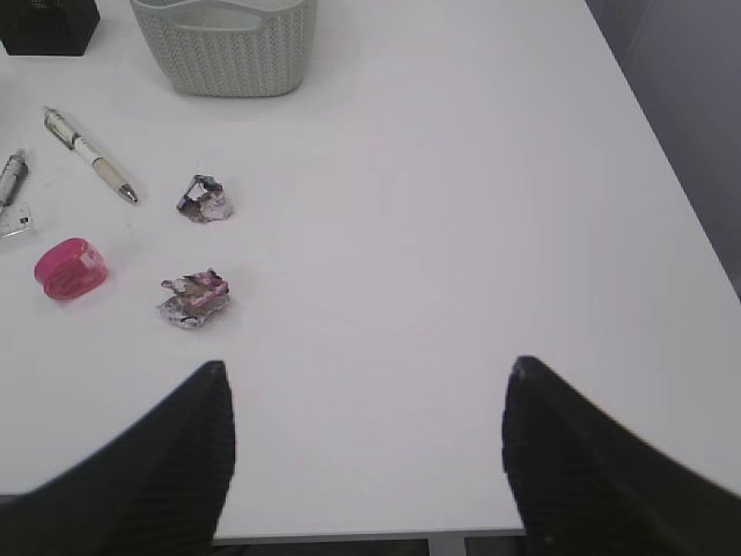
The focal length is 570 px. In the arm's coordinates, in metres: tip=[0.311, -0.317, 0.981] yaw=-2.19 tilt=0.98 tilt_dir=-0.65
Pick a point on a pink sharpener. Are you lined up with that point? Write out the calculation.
Pink sharpener: pixel (71, 269)
Spot straight below the gripper: (344, 520)
Offset right in the image ≈ -0.176 m
Offset up in the image ≈ 0.149 m
Image right, in the arm's axes = (cos(yaw), sin(yaw)) = (cos(-2.19), sin(-2.19)) = (-0.580, -0.814)
Image up, in the arm's axes = (-sin(yaw), cos(yaw)) = (0.814, -0.580)
Move = offset right × image right + offset up × image up = -0.176 × (-0.580, -0.814) + 0.149 × (0.814, -0.580) = (0.223, 0.057) m
Target = tip + move = (0.311, -0.317) + (0.223, 0.057) = (0.534, -0.260) m
Length of the move = √(0.223² + 0.057²) = 0.230 m
Lined up (within 0.02 m)? 0.230 ≥ 0.02, so no
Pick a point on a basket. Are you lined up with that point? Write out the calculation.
Basket: pixel (217, 46)
Spot straight below the gripper: (344, 520)
Offset right in the image ≈ -0.106 m
Offset up in the image ≈ 0.355 m
Image right, in the arm's axes = (cos(yaw), sin(yaw)) = (cos(-2.19), sin(-2.19)) = (-0.580, -0.814)
Image up, in the arm's axes = (-sin(yaw), cos(yaw)) = (0.814, -0.580)
Move = offset right × image right + offset up × image up = -0.106 × (-0.580, -0.814) + 0.355 × (0.814, -0.580) = (0.350, -0.120) m
Target = tip + move = (0.311, -0.317) + (0.350, -0.120) = (0.661, -0.437) m
Length of the move = √(0.350² + (-0.120)²) = 0.370 m
Lined up (within 0.02 m)? 0.370 ≥ 0.02, so no
